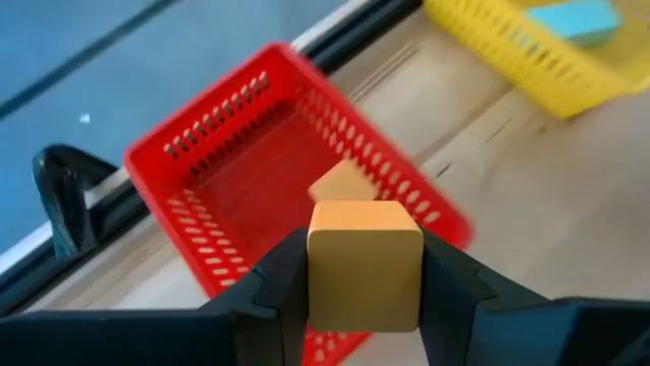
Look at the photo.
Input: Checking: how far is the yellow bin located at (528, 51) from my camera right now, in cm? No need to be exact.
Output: Roughly 19 cm.
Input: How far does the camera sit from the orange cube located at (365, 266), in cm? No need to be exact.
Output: 8 cm.
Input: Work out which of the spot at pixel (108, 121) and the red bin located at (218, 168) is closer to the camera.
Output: The red bin located at (218, 168) is closest.
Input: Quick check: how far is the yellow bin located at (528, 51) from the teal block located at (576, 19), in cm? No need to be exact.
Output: ~6 cm
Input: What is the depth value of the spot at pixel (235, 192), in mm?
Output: That's 223 mm.
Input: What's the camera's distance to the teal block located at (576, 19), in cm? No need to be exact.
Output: About 21 cm.
